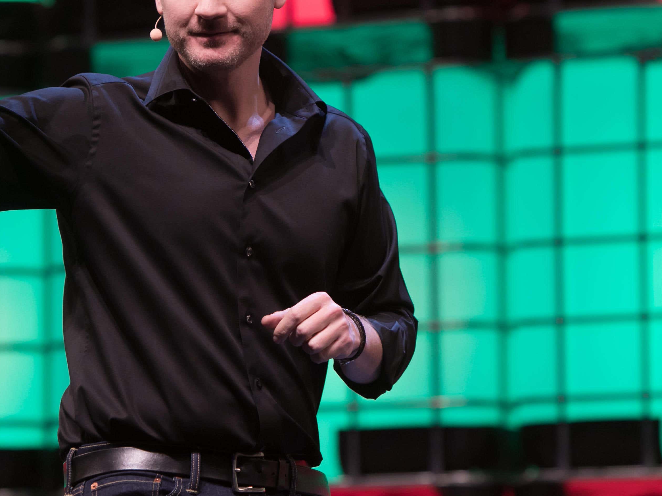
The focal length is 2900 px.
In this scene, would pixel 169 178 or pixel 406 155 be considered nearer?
pixel 169 178

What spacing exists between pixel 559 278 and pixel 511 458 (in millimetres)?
966

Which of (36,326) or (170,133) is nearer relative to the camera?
(170,133)

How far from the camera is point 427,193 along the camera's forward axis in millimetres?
14739

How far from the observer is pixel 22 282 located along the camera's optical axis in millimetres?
15286

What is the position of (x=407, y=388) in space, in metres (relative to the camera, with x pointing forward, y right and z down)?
(14.73, 0.39, 0.71)

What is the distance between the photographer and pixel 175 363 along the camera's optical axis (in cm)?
465

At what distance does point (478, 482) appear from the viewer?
14533 millimetres

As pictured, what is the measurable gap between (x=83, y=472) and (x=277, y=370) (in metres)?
0.37

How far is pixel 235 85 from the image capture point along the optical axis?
5145 millimetres

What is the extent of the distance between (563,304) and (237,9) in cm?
1016

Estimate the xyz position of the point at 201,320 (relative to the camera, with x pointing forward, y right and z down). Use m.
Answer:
(4.75, -0.21, 0.12)

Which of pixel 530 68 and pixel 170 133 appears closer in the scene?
pixel 170 133

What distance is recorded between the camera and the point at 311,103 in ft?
17.3

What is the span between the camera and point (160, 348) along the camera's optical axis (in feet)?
15.3

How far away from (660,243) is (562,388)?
2.92 feet

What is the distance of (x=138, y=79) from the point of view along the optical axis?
5053 mm

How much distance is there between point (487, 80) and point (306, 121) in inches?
388

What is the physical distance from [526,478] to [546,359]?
62cm

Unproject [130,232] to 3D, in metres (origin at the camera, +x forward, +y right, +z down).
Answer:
(4.77, -0.33, -0.03)

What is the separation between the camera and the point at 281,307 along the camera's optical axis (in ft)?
16.0
